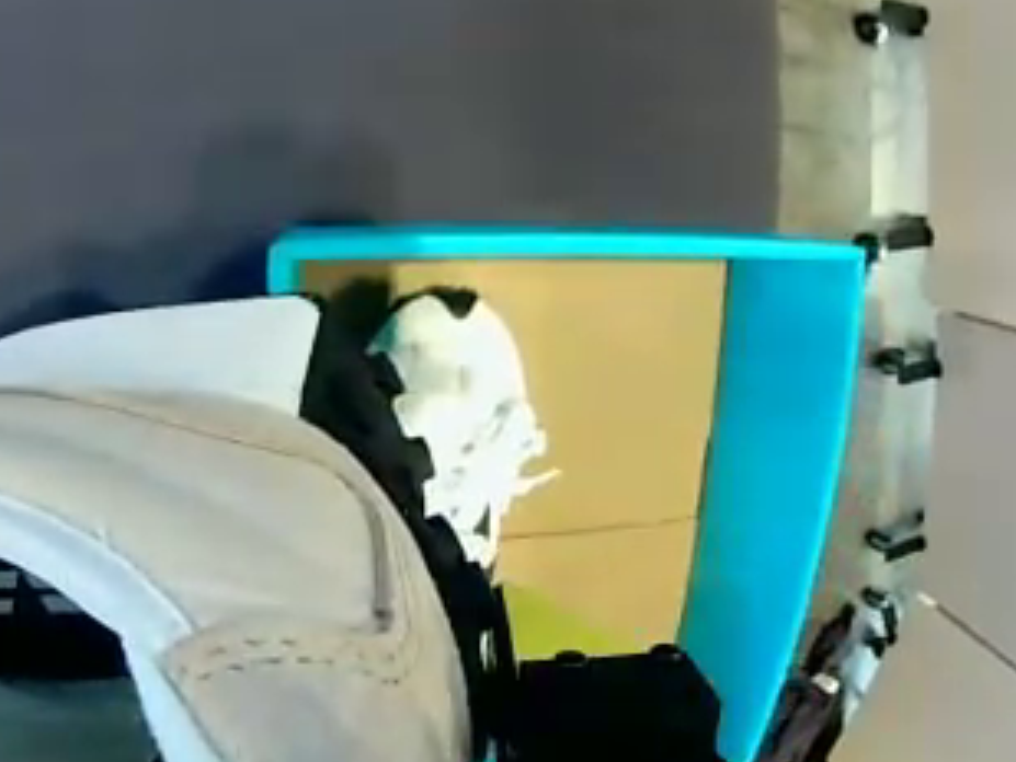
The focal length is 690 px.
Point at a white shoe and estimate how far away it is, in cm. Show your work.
Location: (452, 353)
Edges: (427, 296), (502, 521)
Size in the image = √((502 - 427)² + (521 - 296)²) = 237 px
Real size ≈ 12.7 cm
Distance = focal length × real size / size in the image = 690 × 12.7 / 237 = 37.0 cm
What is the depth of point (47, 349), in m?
0.11
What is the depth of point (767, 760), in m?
1.59
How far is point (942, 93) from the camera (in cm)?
116.3
